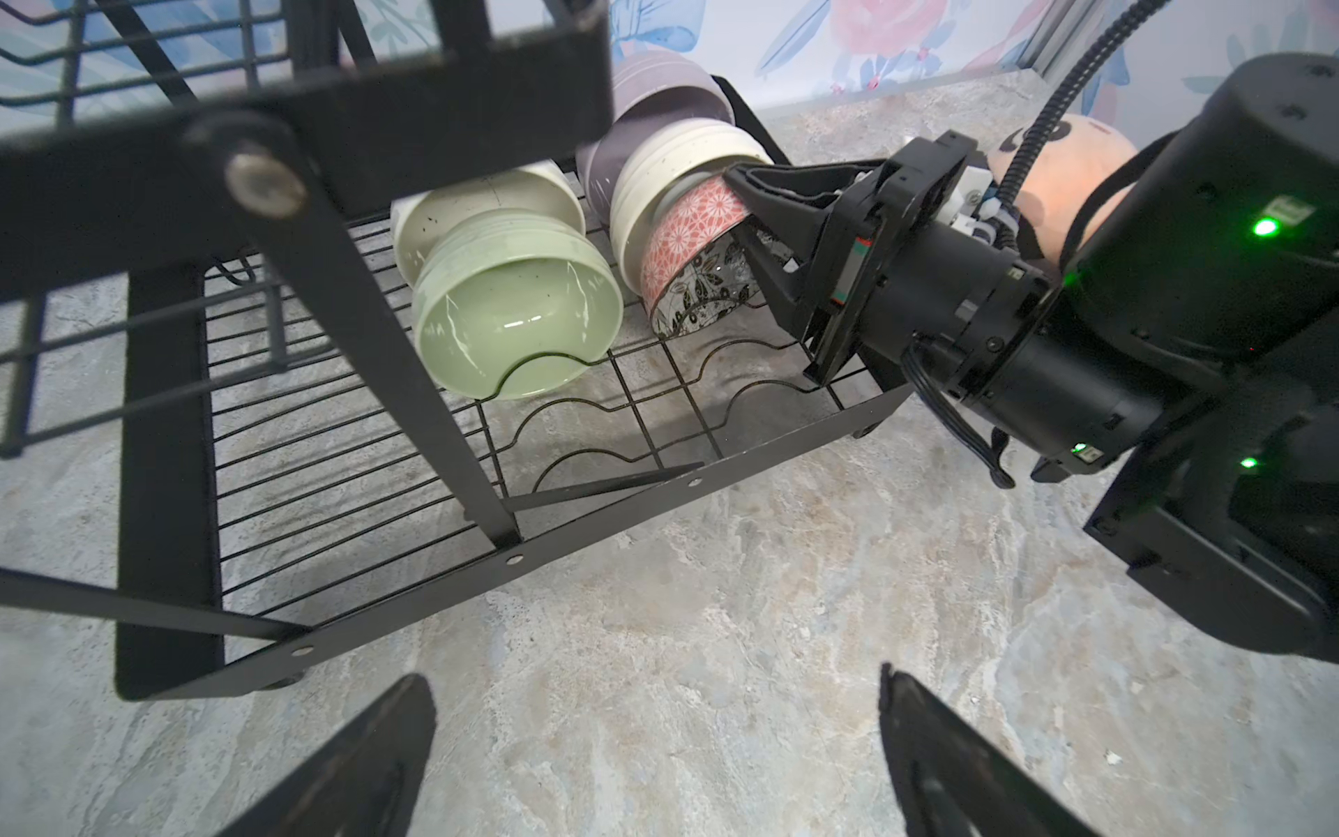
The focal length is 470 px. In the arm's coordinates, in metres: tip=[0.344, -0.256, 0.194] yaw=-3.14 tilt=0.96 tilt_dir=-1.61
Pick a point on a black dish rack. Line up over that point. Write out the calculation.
Black dish rack: at (601, 521)
Spot straight below the gripper: (643, 691)
Error right in the picture ≈ -0.024 m
Error up in the picture ≈ 0.071 m
Picture right, in the arm's axes = (cos(yaw), sin(yaw)) = (cos(-3.14), sin(-3.14)) = (-1.000, -0.002)
Picture up, in the arm's axes = (-sin(yaw), cos(yaw)) = (0.002, -1.000)
Move = error right * picture right + error up * picture up = -0.024 * (-1.000, -0.002) + 0.071 * (0.002, -1.000) = (0.024, -0.071) m
New position = tip + move = (0.344, -0.256) + (0.024, -0.071) = (0.368, -0.327) m
Distance to move = sqrt(0.024^2 + (-0.071)^2) = 0.075 m
Already lined up (within 0.02 m)? 0.075 >= 0.02, so no
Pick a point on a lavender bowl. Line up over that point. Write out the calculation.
Lavender bowl: at (660, 78)
Spot straight below the gripper: (643, 691)
Error right in the picture ≈ 0.002 m
Error up in the picture ≈ 0.307 m
Picture right, in the arm's axes = (cos(yaw), sin(yaw)) = (cos(-3.14), sin(-3.14)) = (-1.000, -0.002)
Picture up, in the arm's axes = (-sin(yaw), cos(yaw)) = (0.002, -1.000)
Move = error right * picture right + error up * picture up = 0.002 * (-1.000, -0.002) + 0.307 * (0.002, -1.000) = (-0.001, -0.307) m
New position = tip + move = (0.344, -0.256) + (-0.001, -0.307) = (0.343, -0.563) m
Distance to move = sqrt((-0.001)^2 + (-0.307)^2) = 0.307 m
Already lined up (within 0.02 m)? 0.307 >= 0.02, so no
